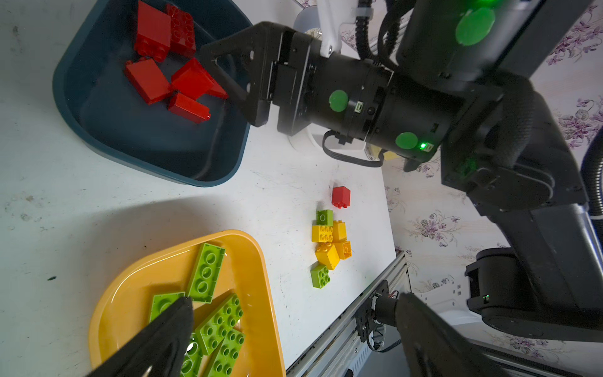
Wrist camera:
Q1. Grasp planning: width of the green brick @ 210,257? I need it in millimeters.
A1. Something like 30mm.

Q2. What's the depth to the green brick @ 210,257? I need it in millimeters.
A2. Close to 279mm.

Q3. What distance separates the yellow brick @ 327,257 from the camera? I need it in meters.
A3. Estimated at 0.429m.

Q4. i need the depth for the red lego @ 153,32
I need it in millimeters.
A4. It's roughly 241mm from the lens.

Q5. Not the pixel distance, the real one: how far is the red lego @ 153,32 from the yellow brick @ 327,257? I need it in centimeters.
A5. Around 41.8cm, point to point.

